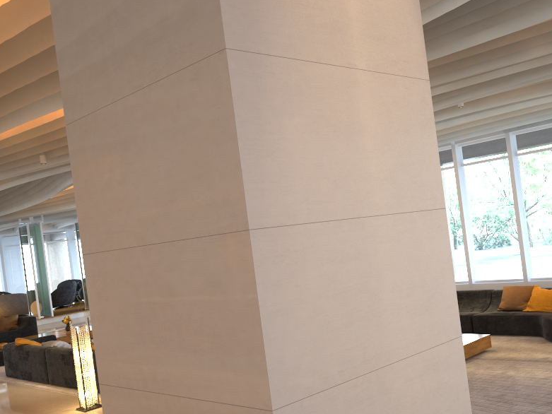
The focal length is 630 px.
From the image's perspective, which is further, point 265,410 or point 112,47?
point 112,47

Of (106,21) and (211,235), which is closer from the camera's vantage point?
(211,235)

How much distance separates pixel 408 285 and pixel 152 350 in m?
1.13

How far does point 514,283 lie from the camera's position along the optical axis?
537 inches

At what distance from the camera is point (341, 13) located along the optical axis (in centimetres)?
263

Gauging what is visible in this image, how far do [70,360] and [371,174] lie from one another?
786cm

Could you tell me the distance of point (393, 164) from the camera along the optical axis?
275cm

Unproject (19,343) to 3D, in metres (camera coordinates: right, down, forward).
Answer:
(-4.32, 2.31, 10.77)

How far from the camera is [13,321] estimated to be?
683 inches

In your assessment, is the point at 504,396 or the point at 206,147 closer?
the point at 206,147

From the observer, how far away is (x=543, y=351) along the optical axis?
7.55 meters

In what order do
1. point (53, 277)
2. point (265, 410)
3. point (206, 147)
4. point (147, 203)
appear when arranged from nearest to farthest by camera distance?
1. point (265, 410)
2. point (206, 147)
3. point (147, 203)
4. point (53, 277)

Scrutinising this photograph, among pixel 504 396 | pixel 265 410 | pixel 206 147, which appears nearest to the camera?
pixel 265 410

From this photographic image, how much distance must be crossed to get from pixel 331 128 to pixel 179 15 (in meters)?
0.71

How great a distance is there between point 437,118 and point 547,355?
4824mm

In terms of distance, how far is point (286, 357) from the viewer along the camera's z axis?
2191mm

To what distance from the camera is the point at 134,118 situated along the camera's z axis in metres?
2.64

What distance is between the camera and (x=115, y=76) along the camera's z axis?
2.72m

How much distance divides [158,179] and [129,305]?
0.61 metres

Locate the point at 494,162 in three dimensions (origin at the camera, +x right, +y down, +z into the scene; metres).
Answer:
(4.98, -1.01, 14.08)

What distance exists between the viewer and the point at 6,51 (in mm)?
6174

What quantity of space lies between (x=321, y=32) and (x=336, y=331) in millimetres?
1183

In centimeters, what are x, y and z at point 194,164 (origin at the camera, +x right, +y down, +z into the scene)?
(-30, -16, 236)
